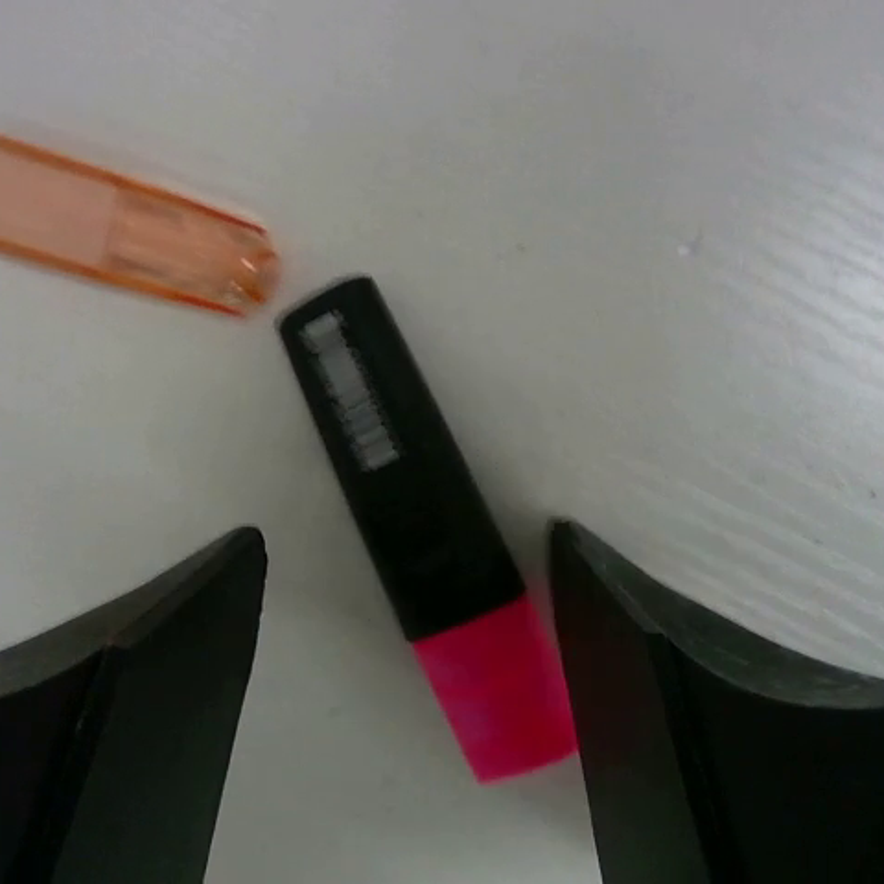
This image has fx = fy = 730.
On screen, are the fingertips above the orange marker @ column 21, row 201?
no
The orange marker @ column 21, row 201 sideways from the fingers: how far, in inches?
3in to the left
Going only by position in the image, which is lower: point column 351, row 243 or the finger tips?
the finger tips
